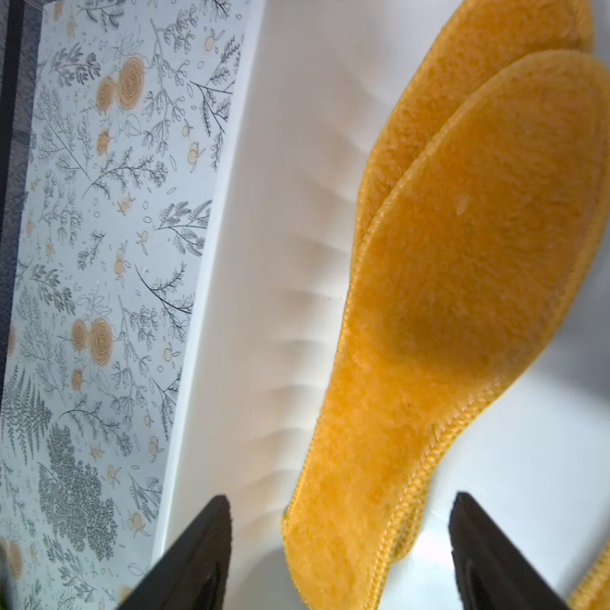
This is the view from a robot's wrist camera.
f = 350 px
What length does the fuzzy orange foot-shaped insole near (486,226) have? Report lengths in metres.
0.222
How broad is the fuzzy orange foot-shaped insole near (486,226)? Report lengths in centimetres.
7.1
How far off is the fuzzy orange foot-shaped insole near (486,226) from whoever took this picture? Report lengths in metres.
0.123
